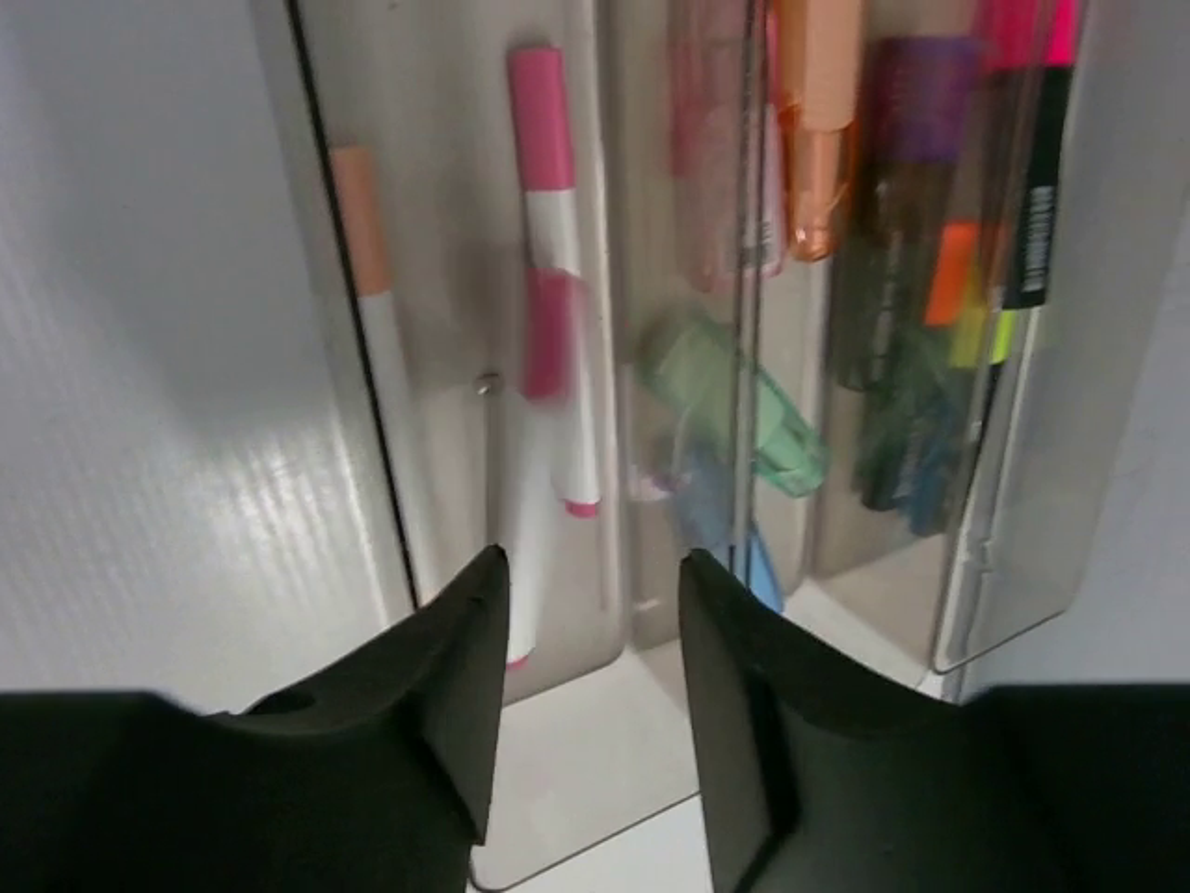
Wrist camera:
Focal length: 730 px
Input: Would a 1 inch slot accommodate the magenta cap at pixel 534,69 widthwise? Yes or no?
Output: Yes
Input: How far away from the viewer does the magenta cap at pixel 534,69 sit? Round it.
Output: The camera is 6 inches from the magenta cap at pixel 534,69.
